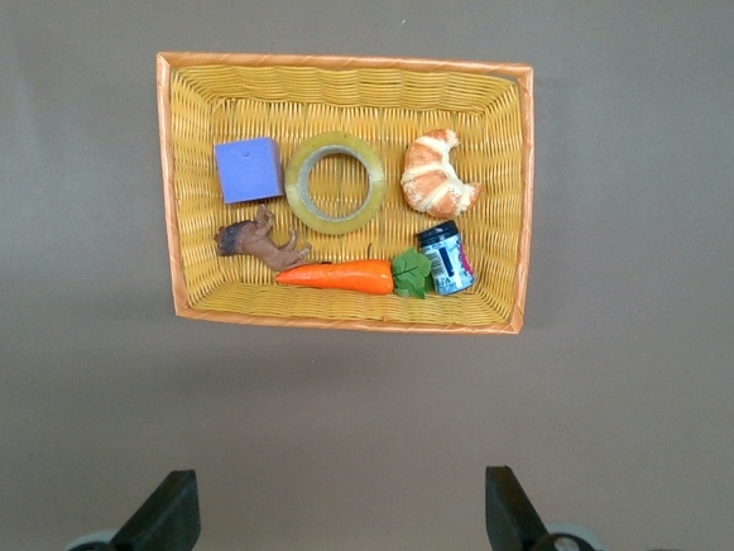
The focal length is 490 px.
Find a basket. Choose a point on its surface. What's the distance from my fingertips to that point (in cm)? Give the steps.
Where the fingertips would meet: pixel (343, 475), depth: about 16.4 cm
Basket: pixel (219, 99), depth: about 55.9 cm
Ahead = object depth - fingertip depth = 55.9 - 16.4 = 39.5 cm
Right of the fingertips: about -16.9 cm
Down from the fingertips: about -28.8 cm
Straight-line distance = sqrt(ahead^2 + right^2 + down^2) = sqrt(39.5^2 + (-16.9)^2 + (-28.8)^2) = 51.7 cm
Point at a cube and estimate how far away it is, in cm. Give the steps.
Position in the image: (250, 172)
Opposite edges: (245, 141), (254, 200)
Size in pixels = sqrt((254 - 245)^2 + (200 - 141)^2) = 60 px
Real size: about 6.3 cm
Depth = focal length * real size / size in pixels = 490 * 6.3 / 60 = 51.5 cm
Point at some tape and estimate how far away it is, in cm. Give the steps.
Position in the image: (335, 143)
Opposite edges: (336, 132), (336, 234)
Size in pixels = 234 - 132 = 102 px
Real size: about 11.6 cm
Depth = focal length * real size / size in pixels = 490 * 11.6 / 102 = 55.7 cm
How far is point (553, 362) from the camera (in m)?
0.616
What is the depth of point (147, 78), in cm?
57.2
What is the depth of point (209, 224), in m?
0.582
